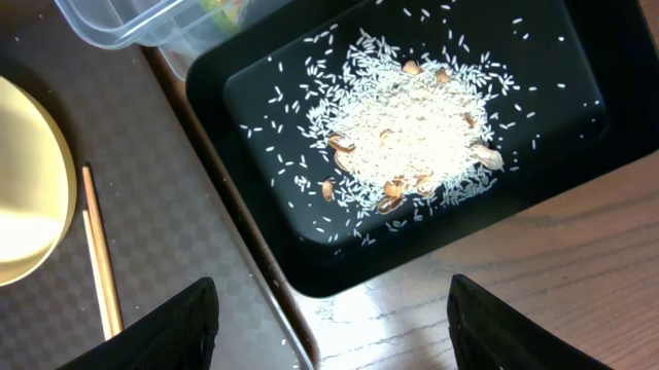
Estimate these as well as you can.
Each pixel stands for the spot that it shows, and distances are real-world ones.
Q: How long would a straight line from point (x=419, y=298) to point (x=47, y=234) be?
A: 0.32 m
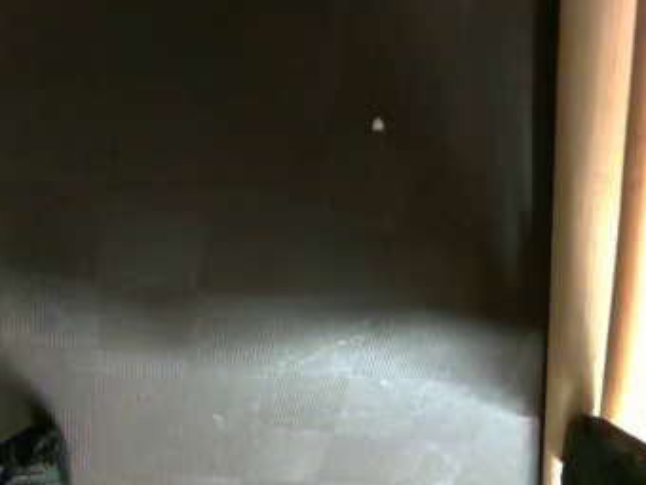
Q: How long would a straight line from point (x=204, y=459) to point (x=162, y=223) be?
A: 0.04 m
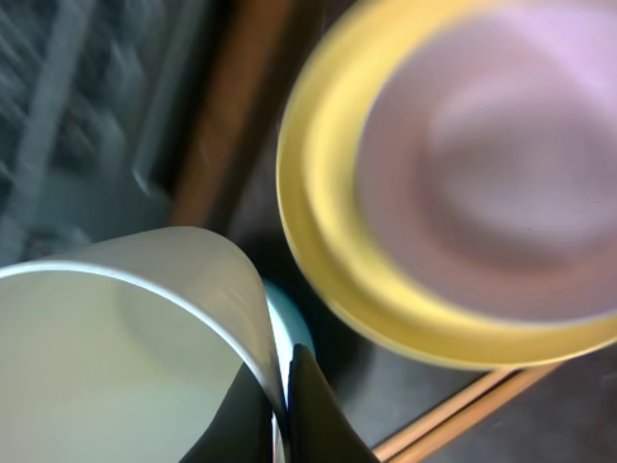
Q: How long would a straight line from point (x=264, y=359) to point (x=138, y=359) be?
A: 0.07 m
